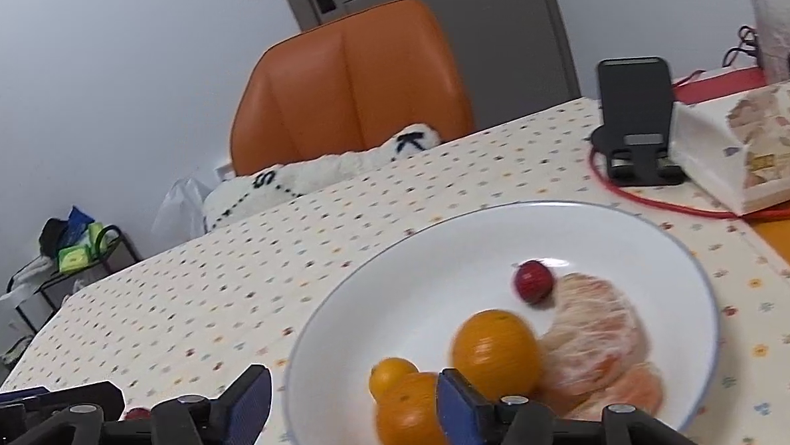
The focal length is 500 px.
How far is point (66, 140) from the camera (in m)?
1.700
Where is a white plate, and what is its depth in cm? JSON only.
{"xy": [408, 300], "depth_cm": 28.9}
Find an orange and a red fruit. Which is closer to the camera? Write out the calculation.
Orange: at (493, 348), depth ≈ 17.5 cm
Red fruit: at (534, 283), depth ≈ 24.8 cm
Compare the depths: 17.5 < 24.8
Answer: orange
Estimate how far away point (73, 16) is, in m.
1.466
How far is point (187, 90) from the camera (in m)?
1.641
